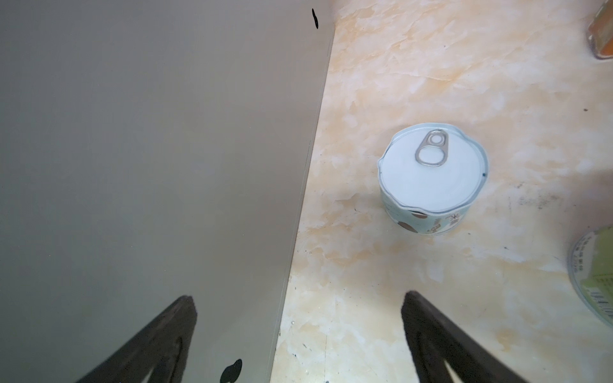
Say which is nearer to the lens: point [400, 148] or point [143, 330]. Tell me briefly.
Going with point [143, 330].
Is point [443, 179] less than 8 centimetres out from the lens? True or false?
false
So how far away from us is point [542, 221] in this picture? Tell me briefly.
About 17.3 centimetres.
